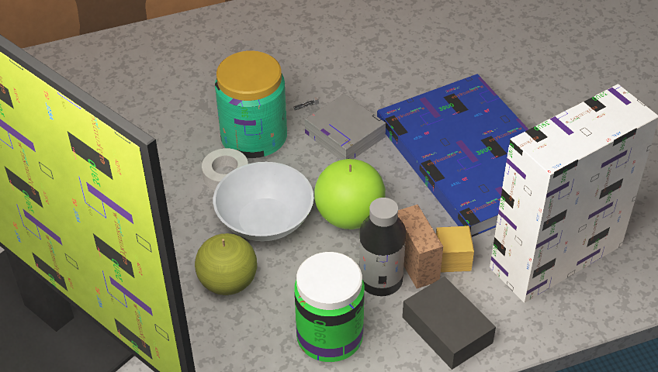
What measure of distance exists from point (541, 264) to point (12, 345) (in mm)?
577

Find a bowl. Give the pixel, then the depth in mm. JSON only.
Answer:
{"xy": [263, 201], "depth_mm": 1335}

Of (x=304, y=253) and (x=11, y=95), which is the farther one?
(x=304, y=253)

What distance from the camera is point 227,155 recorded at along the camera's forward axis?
136.7cm

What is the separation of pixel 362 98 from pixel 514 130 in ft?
0.68

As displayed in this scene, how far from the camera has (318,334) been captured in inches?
44.92

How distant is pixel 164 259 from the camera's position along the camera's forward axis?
0.85 meters

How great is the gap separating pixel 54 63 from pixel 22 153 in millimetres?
618

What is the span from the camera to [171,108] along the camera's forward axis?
1.45m

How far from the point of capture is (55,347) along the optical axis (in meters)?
1.19

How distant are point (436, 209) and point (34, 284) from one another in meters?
0.48

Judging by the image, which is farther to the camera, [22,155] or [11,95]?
[22,155]

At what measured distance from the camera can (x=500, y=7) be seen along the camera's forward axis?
159.4cm

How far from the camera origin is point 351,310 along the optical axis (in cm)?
112.1

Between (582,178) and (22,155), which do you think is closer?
(22,155)

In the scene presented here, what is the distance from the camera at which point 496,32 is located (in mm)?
1555

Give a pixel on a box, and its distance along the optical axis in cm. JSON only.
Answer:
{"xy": [570, 191], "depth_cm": 112.6}

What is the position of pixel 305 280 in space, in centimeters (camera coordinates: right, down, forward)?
(-2.4, 9.6, 112.1)

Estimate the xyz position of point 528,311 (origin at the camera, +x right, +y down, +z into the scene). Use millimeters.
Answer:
(221, 139, 1226)
